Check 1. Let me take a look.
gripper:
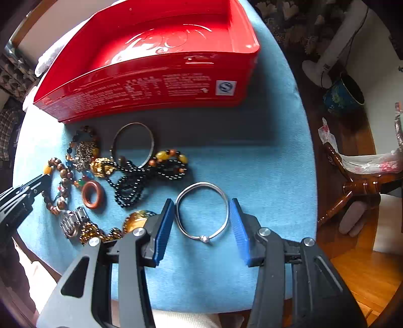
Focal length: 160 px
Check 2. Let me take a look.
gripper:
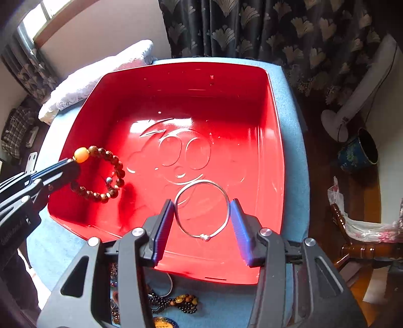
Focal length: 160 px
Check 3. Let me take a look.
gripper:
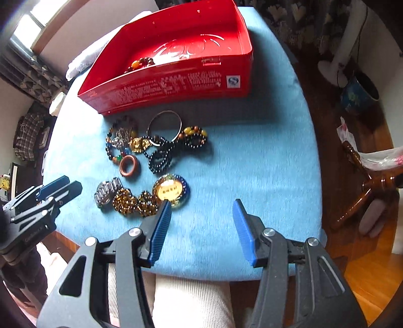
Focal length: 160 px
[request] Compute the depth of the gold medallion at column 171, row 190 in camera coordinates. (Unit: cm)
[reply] 15.9 cm.
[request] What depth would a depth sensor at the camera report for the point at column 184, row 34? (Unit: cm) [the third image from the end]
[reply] 16.9 cm.
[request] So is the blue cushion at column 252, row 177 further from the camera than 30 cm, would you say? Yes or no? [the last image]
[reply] No.
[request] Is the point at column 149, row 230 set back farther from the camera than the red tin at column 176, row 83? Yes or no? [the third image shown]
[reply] No.
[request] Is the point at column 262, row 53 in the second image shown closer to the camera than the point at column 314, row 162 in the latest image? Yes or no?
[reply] No.
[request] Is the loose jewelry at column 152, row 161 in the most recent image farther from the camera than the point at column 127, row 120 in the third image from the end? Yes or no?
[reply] Yes.
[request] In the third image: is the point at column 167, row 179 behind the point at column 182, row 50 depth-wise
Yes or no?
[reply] No.
